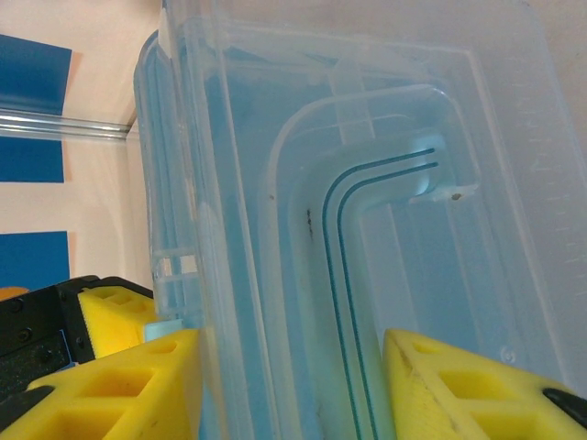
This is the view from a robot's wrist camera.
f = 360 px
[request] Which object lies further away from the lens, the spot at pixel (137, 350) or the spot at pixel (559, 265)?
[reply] the spot at pixel (559, 265)
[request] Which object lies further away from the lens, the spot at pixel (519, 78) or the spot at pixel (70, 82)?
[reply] the spot at pixel (70, 82)
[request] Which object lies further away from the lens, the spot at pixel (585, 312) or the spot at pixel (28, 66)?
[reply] the spot at pixel (28, 66)
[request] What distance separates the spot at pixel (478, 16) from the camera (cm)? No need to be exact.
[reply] about 18 centimetres
